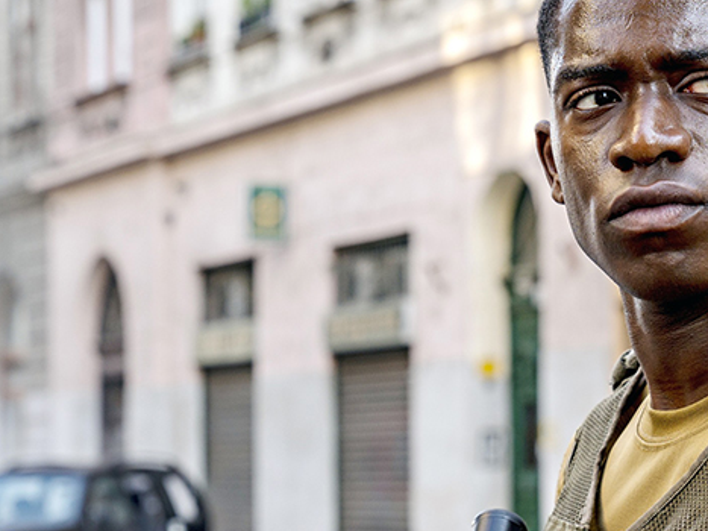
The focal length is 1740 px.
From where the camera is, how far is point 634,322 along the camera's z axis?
1824mm

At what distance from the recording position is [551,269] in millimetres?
15836

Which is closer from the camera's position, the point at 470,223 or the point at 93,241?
the point at 470,223

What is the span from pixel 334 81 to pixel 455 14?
7.51 ft

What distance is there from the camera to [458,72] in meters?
17.3

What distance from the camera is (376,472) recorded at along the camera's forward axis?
1869 cm

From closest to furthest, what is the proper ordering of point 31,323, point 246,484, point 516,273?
1. point 516,273
2. point 246,484
3. point 31,323

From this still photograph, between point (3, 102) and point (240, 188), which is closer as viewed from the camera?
point (240, 188)

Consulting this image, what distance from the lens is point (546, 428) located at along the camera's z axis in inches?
628

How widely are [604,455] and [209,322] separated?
2009 centimetres

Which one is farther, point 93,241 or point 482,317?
point 93,241

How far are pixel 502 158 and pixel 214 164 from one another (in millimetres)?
5978

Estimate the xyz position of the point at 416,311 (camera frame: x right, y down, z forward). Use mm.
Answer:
(641, 476, 17941)

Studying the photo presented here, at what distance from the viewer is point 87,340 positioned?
24.4 m

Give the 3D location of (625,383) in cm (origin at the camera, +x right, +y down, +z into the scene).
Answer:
(33, 14, 211)

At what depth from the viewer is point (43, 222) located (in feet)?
84.6

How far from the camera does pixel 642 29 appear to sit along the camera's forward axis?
1.66 metres

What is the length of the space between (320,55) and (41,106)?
737cm

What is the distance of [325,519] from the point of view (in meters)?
19.3

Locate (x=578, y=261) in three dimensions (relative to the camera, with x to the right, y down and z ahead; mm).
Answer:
(1994, -35, 15419)

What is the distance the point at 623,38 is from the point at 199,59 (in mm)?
20472

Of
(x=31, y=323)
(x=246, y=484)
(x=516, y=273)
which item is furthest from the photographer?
(x=31, y=323)

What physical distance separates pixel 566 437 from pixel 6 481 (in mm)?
5060
